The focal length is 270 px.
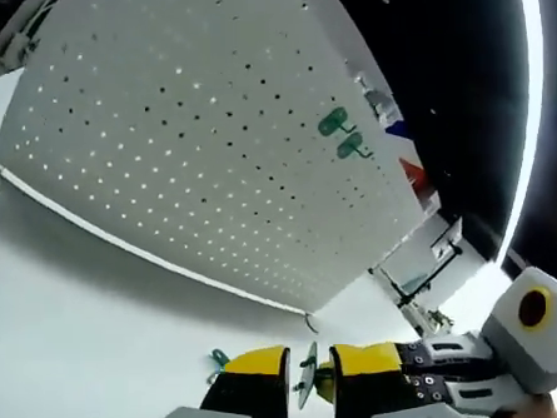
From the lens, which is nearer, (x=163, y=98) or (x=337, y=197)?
(x=163, y=98)

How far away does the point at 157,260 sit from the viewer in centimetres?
36.5

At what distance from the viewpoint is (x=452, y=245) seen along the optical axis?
1880 mm

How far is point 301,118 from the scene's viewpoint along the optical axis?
0.312m

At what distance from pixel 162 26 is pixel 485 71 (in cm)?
284.1

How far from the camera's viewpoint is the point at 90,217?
0.284 m

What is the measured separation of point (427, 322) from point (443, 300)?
2.007 meters

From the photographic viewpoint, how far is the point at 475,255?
13.983 ft

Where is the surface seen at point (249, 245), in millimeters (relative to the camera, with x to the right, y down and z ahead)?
(-45, 57, 411)

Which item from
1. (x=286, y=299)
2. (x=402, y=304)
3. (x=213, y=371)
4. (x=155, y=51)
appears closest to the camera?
(x=155, y=51)

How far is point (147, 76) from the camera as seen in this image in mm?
224

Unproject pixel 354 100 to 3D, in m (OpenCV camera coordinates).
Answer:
(0.097, -0.144, 0.319)

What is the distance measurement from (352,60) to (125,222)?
3.177 meters

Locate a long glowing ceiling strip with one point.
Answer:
[535,76]

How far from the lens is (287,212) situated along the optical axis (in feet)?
1.302

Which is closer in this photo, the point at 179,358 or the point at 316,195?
the point at 179,358

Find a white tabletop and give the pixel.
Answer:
[43,327]

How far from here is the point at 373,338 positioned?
838 millimetres

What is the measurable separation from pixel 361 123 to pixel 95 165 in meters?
0.346
